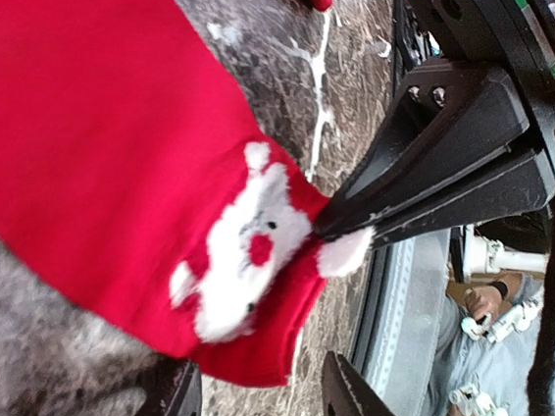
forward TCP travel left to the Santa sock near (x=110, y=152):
0.009 m
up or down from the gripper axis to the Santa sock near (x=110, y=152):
up
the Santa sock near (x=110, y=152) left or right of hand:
left
